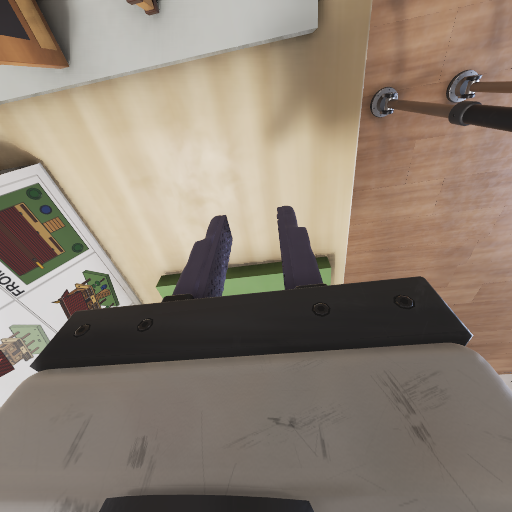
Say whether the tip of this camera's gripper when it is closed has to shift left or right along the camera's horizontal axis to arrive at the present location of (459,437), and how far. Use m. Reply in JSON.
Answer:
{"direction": "right", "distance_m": 0.033}

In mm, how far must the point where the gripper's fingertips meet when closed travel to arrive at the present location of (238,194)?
112

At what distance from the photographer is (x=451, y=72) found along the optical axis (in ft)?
2.679

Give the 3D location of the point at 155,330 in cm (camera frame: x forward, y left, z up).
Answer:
(6.3, 2.8, -2.1)

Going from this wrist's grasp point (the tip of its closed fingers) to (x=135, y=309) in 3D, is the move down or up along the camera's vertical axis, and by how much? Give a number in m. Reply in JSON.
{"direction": "down", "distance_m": 0.039}

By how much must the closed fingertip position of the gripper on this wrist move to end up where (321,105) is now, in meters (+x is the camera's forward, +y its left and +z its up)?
(0.048, -0.060, 0.112)

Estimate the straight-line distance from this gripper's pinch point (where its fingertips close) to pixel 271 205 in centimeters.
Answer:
11.5

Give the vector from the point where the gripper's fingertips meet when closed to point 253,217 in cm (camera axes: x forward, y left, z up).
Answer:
(11.7, 0.1, 2.5)

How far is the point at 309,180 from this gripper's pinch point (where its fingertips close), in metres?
0.122

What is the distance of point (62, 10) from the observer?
0.499ft

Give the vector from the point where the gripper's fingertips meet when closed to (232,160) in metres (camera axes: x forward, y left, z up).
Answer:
(0.078, 0.023, 0.076)

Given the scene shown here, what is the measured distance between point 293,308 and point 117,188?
0.873 ft

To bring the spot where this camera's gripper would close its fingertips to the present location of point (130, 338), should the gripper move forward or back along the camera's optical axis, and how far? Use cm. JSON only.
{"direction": "back", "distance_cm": 8.9}

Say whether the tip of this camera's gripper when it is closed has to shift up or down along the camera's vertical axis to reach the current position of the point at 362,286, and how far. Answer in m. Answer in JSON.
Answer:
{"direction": "down", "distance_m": 0.030}

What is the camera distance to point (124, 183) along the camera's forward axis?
24.6cm

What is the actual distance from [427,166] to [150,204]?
4.049 feet

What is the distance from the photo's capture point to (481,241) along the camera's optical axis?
126.2cm

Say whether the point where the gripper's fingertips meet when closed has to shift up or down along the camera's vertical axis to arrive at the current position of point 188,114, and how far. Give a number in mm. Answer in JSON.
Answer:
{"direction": "up", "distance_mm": 108}

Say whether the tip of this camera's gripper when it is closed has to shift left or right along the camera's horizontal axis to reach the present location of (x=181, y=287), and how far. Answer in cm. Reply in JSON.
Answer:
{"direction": "left", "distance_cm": 3.0}

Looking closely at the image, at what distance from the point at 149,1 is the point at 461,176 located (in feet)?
4.549
